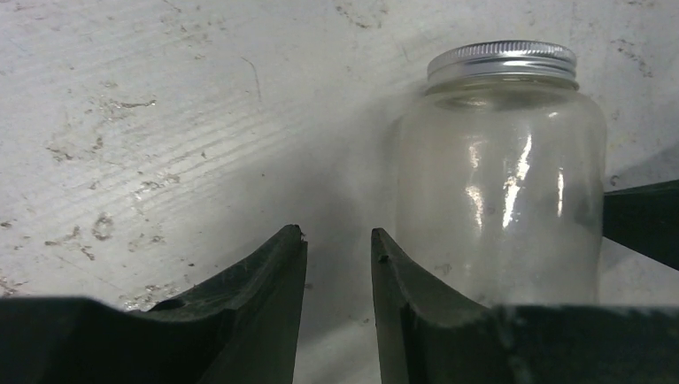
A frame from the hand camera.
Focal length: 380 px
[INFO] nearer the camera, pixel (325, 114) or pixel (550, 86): pixel (550, 86)
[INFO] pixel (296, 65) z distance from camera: 16.3 cm
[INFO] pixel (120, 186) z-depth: 15.0 cm
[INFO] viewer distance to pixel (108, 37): 14.7 cm
